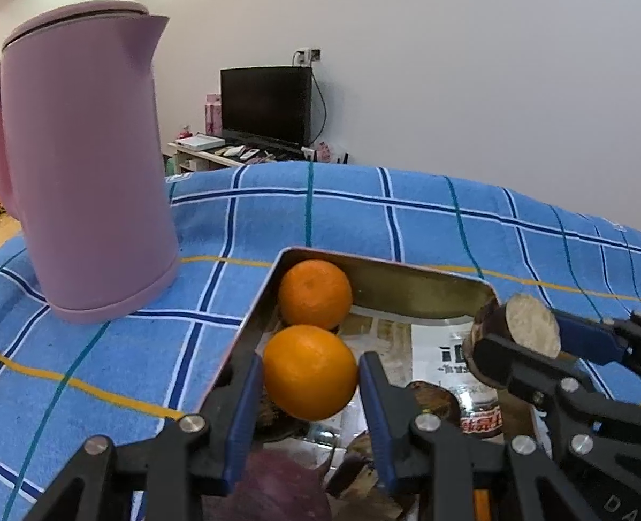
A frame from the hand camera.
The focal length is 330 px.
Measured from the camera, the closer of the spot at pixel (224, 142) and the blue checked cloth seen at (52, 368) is the blue checked cloth seen at (52, 368).
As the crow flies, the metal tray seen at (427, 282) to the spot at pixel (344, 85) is 1.588 metres.
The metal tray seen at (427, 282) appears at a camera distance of 0.217 metres.
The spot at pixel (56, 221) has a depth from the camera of 0.166 metres.
